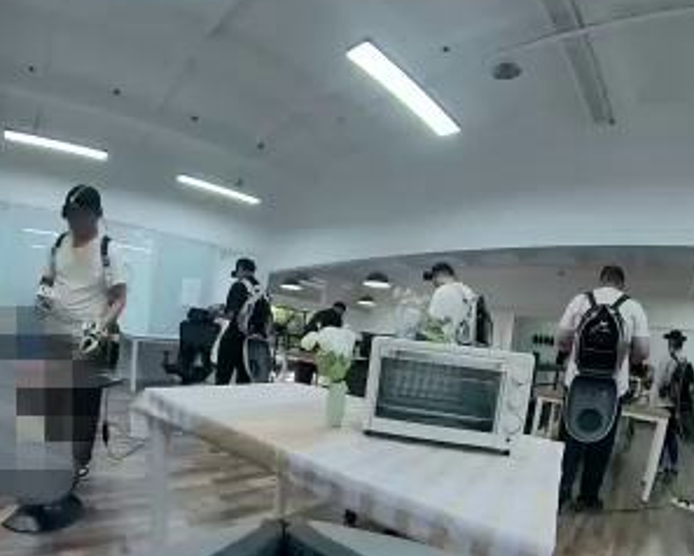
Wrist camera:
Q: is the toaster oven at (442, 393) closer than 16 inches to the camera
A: no
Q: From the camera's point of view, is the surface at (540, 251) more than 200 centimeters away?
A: yes
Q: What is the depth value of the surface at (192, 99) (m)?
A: approximately 4.074 meters
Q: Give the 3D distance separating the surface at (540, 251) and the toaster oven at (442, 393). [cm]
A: approximately 343.7 centimeters
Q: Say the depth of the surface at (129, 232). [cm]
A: approximately 479.1 centimeters
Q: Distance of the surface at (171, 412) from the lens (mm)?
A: approximately 975 millimeters
